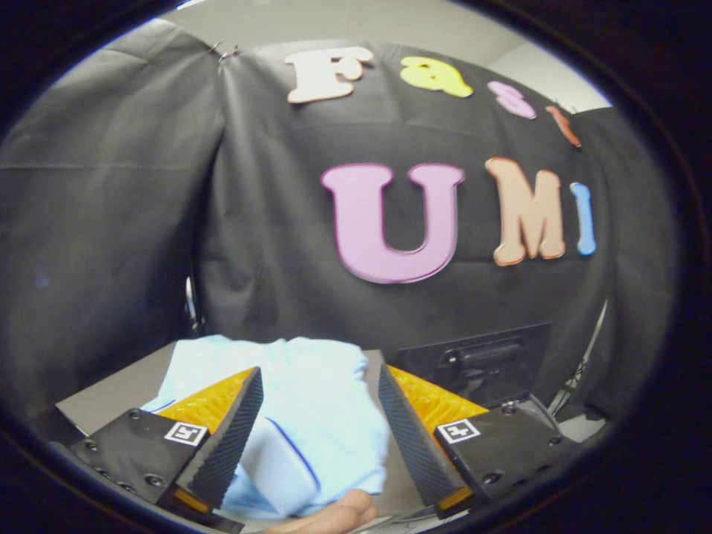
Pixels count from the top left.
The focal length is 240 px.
Comparing how far the handle-like bar at (500,348) and the surface at (498,197) are from the camera, the nearer is the handle-like bar at (500,348).
From the viewpoint of this photo, the surface at (325,215) is 55 cm away.
Measured in 3D, the distance from the handle-like bar at (500,348) to the surface at (258,112) is 88 cm.
The surface at (397,187) has a depth from the camera of 53 cm.
